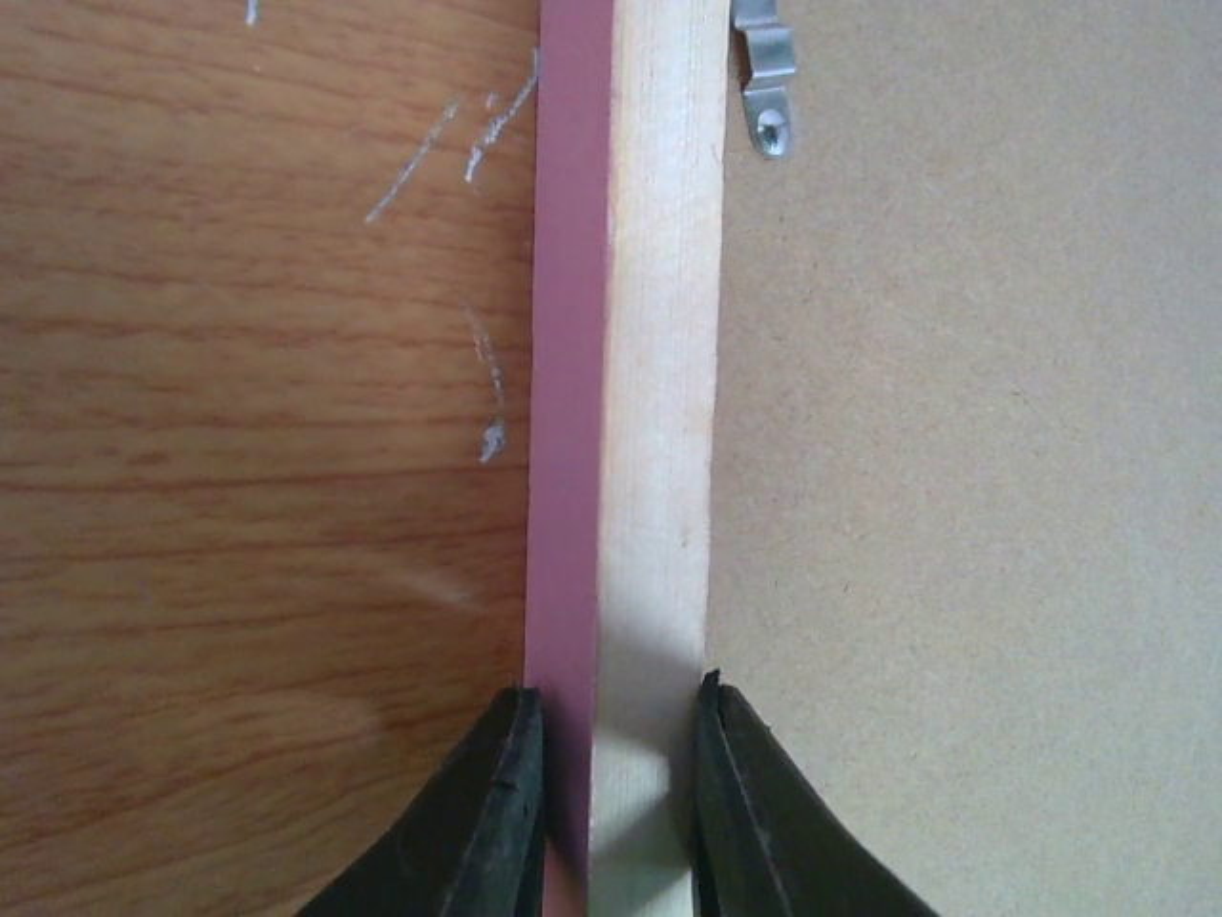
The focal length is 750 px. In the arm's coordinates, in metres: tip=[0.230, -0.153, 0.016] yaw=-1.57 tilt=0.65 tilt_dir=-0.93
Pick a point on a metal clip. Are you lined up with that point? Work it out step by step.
Metal clip: at (770, 39)
Where the gripper would land, going straight down: (615, 734)
Gap right in the image ≈ 0.026 m
Gap up in the image ≈ 0.092 m
Image right, in the arm's axes = (cos(yaw), sin(yaw)) = (cos(-1.57), sin(-1.57)) = (0.001, -1.000)
Image up, in the arm's axes = (-sin(yaw), cos(yaw)) = (1.000, 0.001)
Move = gap right * image right + gap up * image up = 0.026 * (0.001, -1.000) + 0.092 * (1.000, 0.001) = (0.092, -0.026) m
Target = tip + move = (0.230, -0.153) + (0.092, -0.026) = (0.322, -0.179) m
Length of the move = sqrt(0.092^2 + (-0.026)^2) = 0.096 m
Lined up (within 0.02 m)? 0.096 >= 0.02, so no
